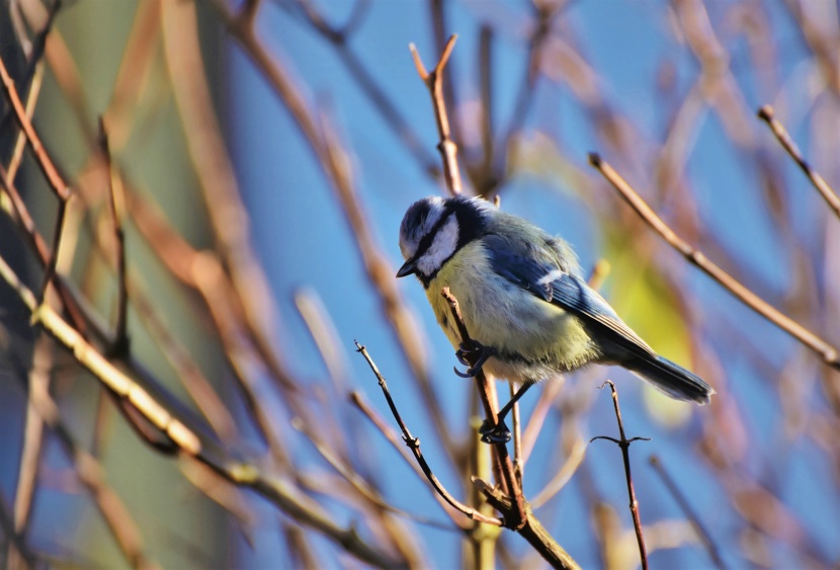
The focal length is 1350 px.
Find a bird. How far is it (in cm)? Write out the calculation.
Location: (521, 302)
Edges: (403, 220), (706, 402)
Span in the image = sqrt((706 - 403)**2 + (402 - 220)**2) = 353 px
Real span ~ 11.4 cm
Depth = focal length * real span / span in the image = 1350 * 11.4 / 353 = 43.6 cm
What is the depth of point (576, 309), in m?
0.432
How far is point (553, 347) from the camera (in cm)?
42.8
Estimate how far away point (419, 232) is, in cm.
44.3
